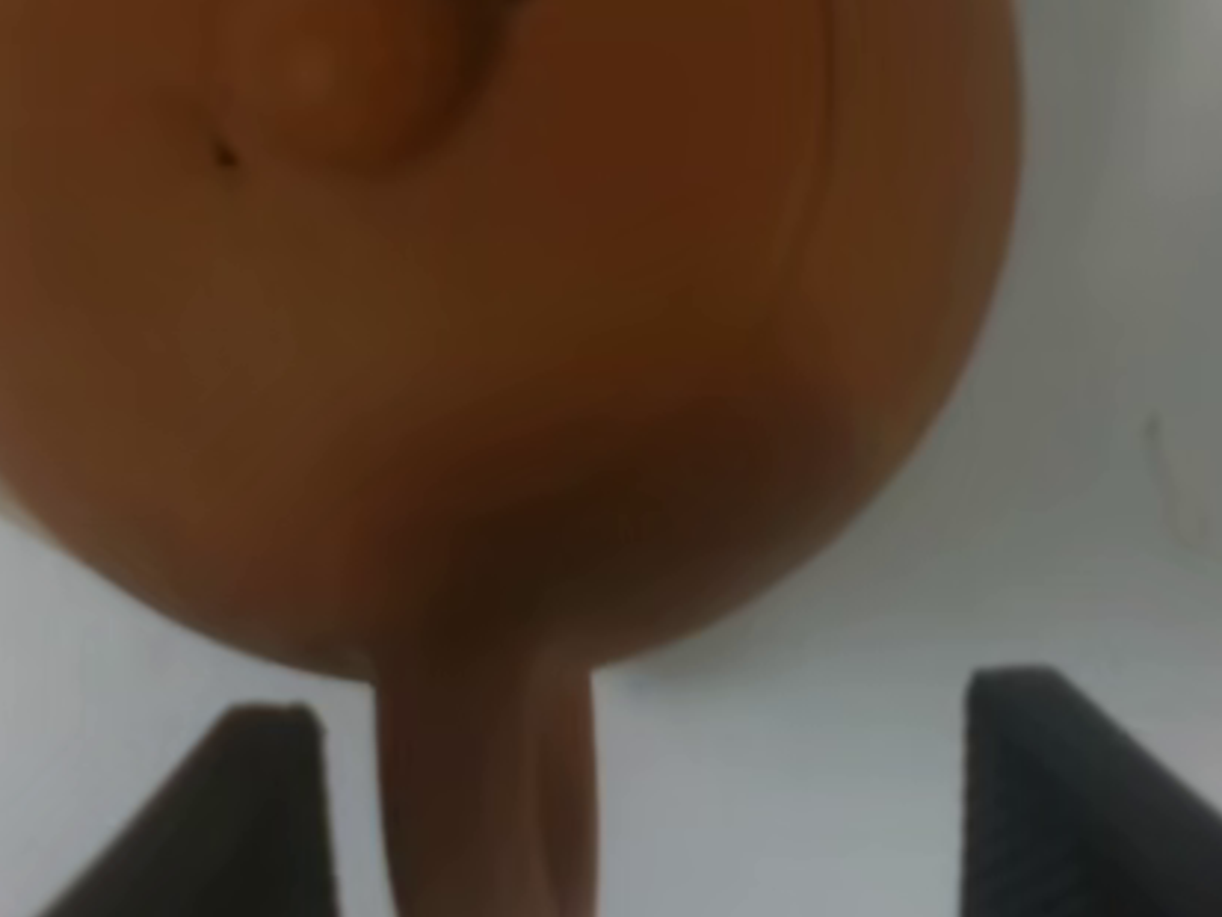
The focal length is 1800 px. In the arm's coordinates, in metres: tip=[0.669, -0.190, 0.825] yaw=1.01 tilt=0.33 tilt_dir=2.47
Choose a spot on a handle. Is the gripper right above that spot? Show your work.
Handle: pixel (489, 788)
Spot straight below the gripper: (586, 703)
Gap right in the picture ≈ -0.007 m
Gap up in the picture ≈ -0.006 m
Picture right, in the arm's axes = (cos(yaw), sin(yaw)) = (cos(1.01), sin(1.01)) = (0.532, 0.847)
Picture up, in the arm's axes = (-sin(yaw), cos(yaw)) = (-0.847, 0.532)
Move = gap right × picture right + gap up × picture up = -0.007 × (0.532, 0.847) + (-0.006) × (-0.847, 0.532) = (0.001, -0.009) m
Goal = tip + move = (0.669, -0.190) + (0.001, -0.009) = (0.670, -0.199) m
Length of the move = √(0.001² + (-0.009)²) = 0.009 m
Lined up (within 0.02 m)? 0.009 < 0.02, so yes
